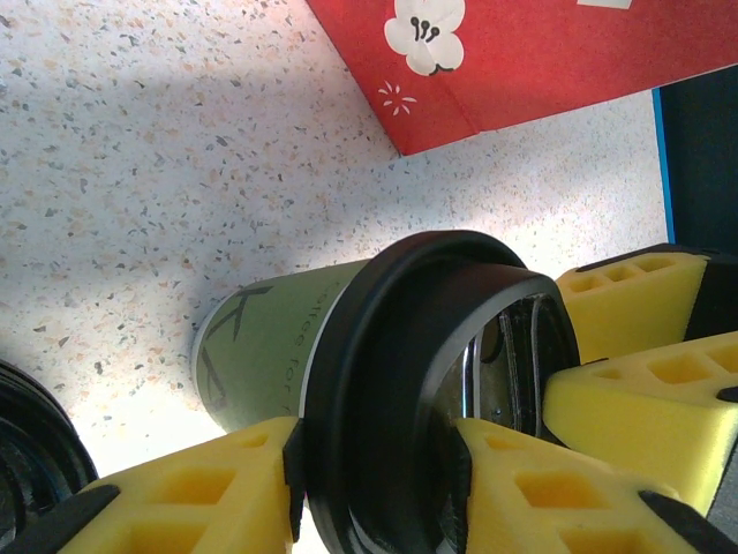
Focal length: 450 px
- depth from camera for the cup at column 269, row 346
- 121 mm
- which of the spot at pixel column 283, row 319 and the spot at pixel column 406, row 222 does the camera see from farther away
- the spot at pixel column 406, row 222
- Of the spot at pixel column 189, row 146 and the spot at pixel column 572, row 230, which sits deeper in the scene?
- the spot at pixel column 572, row 230
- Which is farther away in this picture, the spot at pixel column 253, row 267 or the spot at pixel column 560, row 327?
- the spot at pixel column 253, row 267
